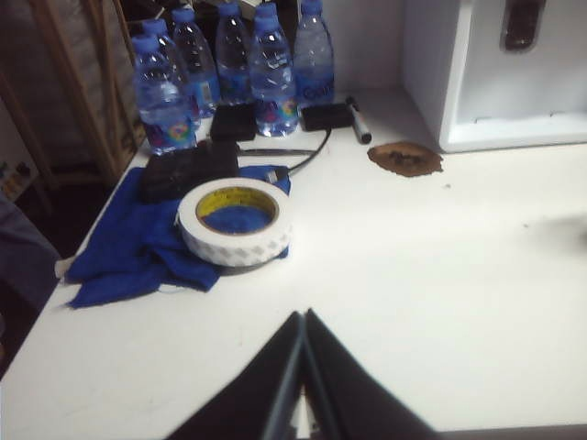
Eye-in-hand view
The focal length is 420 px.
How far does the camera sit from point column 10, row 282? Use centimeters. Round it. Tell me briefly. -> Point column 10, row 282 appears at a camera distance of 101cm.
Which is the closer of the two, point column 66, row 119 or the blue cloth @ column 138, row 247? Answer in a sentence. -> Comparing point column 66, row 119 and the blue cloth @ column 138, row 247, the smaller distance from the camera belongs to the blue cloth @ column 138, row 247.
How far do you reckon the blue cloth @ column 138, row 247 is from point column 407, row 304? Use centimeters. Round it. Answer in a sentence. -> The blue cloth @ column 138, row 247 and point column 407, row 304 sit about 28cm from each other.
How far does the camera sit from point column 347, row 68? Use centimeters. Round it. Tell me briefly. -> Measured from the camera, point column 347, row 68 is 75cm away.
